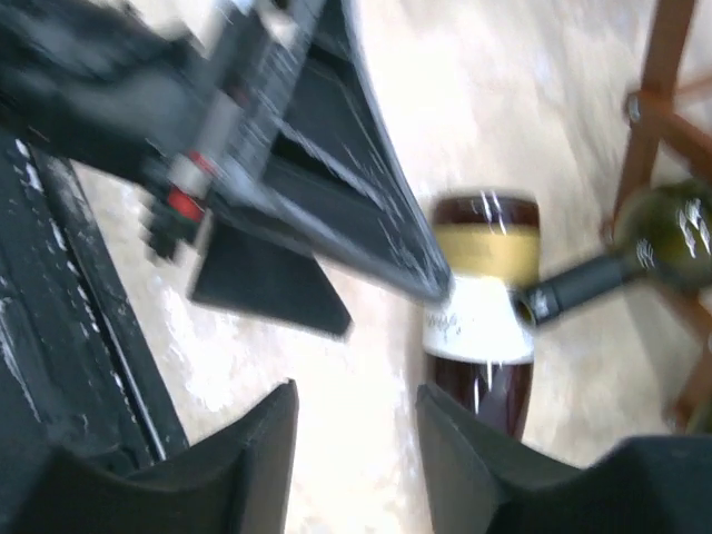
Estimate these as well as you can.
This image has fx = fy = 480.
Question: tcp to the label at column 475, row 333 along the approach axis, how far
(Unit: meters) No need to be exact.
Answer: 0.11 m.

Question: Say the depth of the wine bottle at column 684, row 238. (Unit: meters) No need to be exact.
Answer: 0.28 m.

Question: Is the target, the wine bottle at column 684, row 238, left or right of where the fingers are?
Answer: Right.

Question: How far must I translate sideways so my jaws align with the label at column 475, row 333 in meters? No need to be exact.
Answer: Right by 0.07 m.

